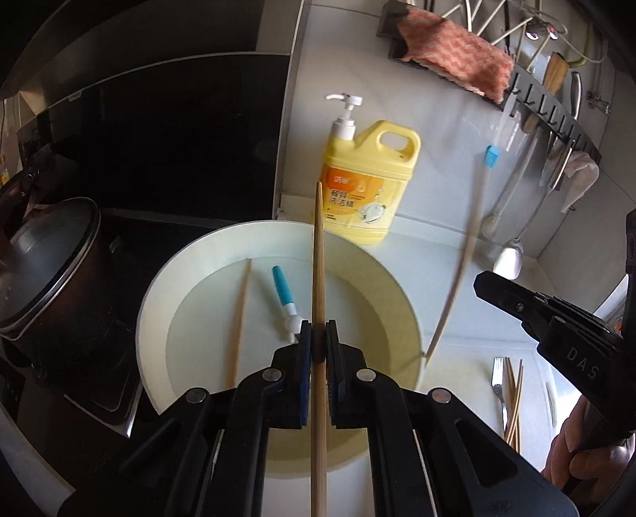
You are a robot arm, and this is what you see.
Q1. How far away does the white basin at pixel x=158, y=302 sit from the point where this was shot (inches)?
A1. It's roughly 8.6 in from the lens.

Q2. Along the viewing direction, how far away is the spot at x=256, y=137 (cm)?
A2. Approximately 30.3 cm.

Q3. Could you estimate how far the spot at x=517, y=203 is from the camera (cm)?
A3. Looks like 40.9 cm.

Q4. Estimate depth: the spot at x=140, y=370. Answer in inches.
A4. Around 5.9 in.

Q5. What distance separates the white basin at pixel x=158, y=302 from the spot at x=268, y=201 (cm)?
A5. 23.4 cm or so.

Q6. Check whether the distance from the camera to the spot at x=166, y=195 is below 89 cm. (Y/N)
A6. Y

